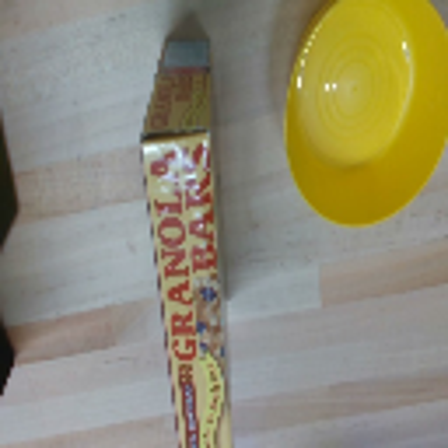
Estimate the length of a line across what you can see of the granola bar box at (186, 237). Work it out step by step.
Physical size: about 2.7 cm
Endpoints: (154, 239), (214, 236)
Size in the image = sqrt((214 - 154)^2 + (239 - 236)^2) = 60 px
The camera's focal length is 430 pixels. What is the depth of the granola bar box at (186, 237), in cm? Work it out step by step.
Depth = focal length * physical size / size in the image = 430 * 2.7 / 60 = 19.4 cm
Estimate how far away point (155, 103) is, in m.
0.210
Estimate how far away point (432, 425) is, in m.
0.452
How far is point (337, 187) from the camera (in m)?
0.322
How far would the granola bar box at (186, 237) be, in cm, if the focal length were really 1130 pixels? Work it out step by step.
Depth = focal length * physical size / size in the image = 1130 * 2.7 / 60 = 50.9 cm
